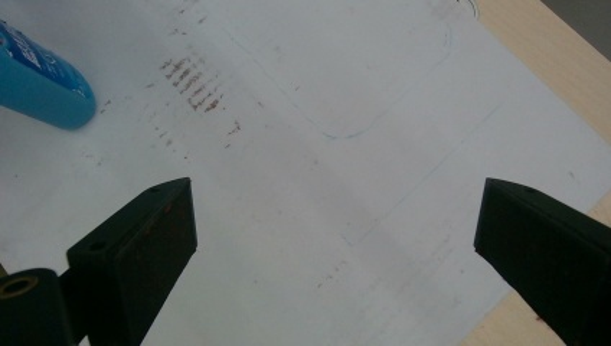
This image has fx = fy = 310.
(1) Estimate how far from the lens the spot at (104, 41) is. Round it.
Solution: About 32 centimetres.
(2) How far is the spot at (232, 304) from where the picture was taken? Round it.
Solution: About 28 centimetres.
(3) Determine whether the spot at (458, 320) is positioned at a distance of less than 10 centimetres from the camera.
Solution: No.
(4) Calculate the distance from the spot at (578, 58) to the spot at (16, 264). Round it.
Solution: About 58 centimetres.
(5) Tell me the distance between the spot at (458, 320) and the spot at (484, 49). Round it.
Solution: About 27 centimetres.
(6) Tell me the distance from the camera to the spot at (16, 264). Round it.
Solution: About 28 centimetres.
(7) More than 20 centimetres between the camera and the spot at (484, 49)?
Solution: Yes.
